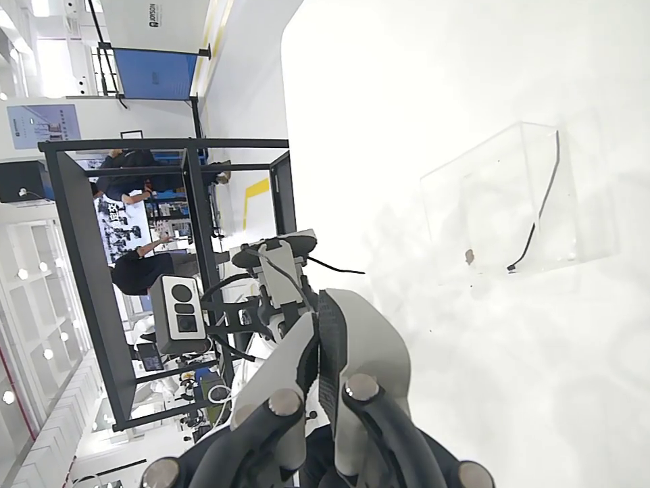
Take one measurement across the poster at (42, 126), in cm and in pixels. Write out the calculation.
Actual size: about 66.3 cm
Edge pixels: (10, 128), (78, 124)
Apparent size = sqrt((78 - 10)^2 + (128 - 124)^2) = 68 px
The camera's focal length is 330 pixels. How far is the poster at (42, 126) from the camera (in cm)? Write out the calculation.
Depth = focal length * actual size / apparent size = 330 * 66.3 / 68 = 321.8 cm
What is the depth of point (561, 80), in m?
0.20
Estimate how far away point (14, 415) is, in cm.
362.7
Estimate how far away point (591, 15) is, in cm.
17.1
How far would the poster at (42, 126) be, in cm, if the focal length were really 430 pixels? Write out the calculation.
Depth = focal length * actual size / apparent size = 430 * 66.3 / 68 = 419.2 cm
